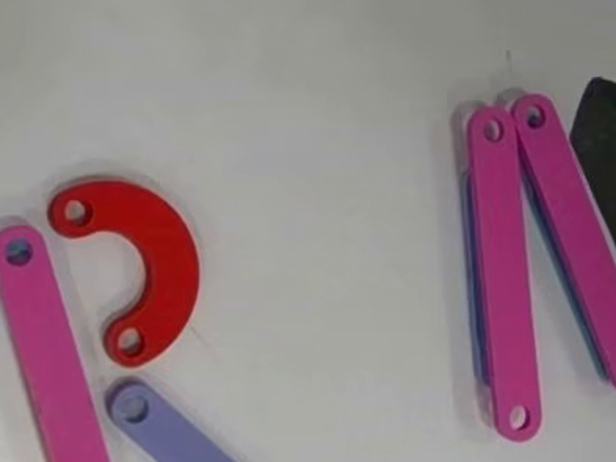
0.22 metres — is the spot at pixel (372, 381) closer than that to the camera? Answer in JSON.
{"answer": false}
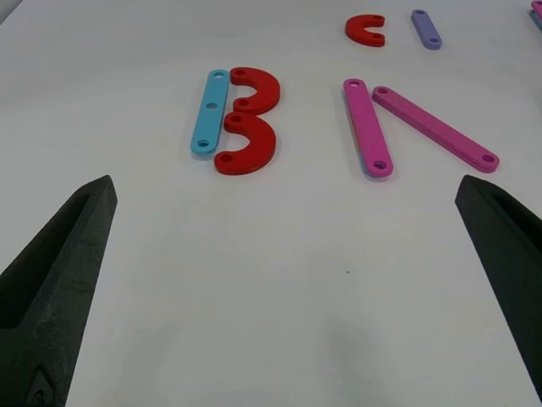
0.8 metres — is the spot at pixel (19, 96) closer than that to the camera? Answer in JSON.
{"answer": true}
